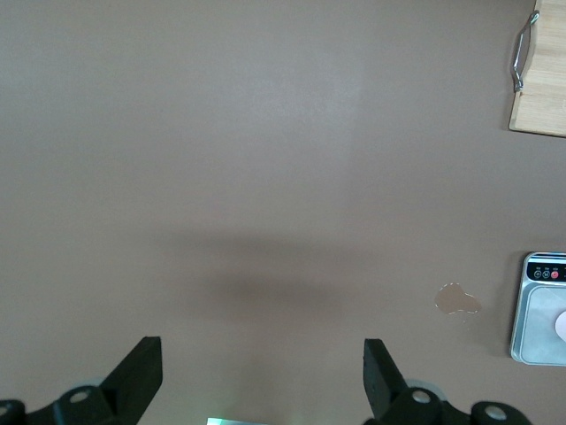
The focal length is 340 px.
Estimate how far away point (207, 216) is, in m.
0.587
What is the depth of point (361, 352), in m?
0.629
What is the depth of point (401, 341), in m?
0.624
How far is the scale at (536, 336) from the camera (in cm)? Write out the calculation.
True size ≈ 19.7 cm
Edge pixels: (537, 252), (537, 365)
Apparent size = 365 - 252 = 113 px
Distance = focal length × true size / apparent size = 340 × 19.7 / 113 = 59.3 cm
